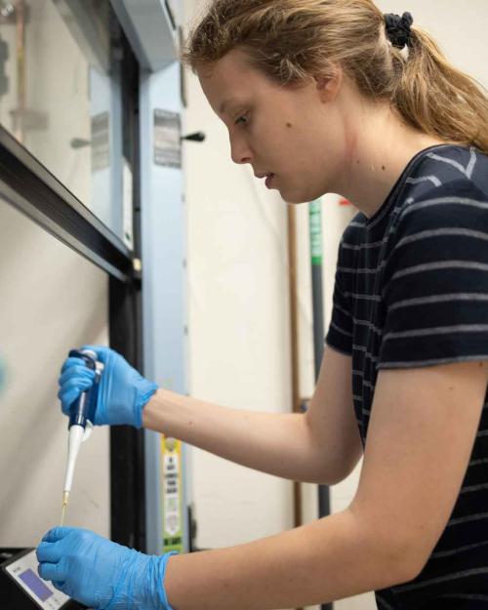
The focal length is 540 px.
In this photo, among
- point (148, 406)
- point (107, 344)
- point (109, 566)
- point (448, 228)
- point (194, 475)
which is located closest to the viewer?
point (448, 228)

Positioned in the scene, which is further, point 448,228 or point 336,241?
point 336,241

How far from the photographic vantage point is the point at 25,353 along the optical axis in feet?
3.52

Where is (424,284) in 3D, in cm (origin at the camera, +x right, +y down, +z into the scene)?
(18, -2, 54)

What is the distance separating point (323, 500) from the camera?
5.03 ft

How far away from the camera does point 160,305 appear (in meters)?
1.26

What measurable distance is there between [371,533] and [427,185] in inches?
14.4

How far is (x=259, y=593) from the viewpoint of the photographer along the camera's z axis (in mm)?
583

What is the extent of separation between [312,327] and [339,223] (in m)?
0.36

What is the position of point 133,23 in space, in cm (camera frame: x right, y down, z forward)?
(-23, -57, 110)

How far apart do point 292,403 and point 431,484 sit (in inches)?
44.8

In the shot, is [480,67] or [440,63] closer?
[440,63]

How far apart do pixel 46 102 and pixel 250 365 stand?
1031 millimetres

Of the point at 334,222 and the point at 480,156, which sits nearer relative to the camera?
the point at 480,156

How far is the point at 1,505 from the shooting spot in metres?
1.04

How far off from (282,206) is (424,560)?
1.30 meters

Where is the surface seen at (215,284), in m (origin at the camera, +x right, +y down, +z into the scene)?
(-0.09, -0.06, 1.69)

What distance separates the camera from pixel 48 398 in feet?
3.59

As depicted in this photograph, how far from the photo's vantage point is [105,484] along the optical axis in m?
1.17

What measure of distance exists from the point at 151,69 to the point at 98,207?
1.45ft

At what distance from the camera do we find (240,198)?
5.64 ft

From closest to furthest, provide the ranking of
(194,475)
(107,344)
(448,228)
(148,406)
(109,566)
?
(448,228) → (109,566) → (148,406) → (107,344) → (194,475)

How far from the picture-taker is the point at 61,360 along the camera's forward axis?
1122 millimetres
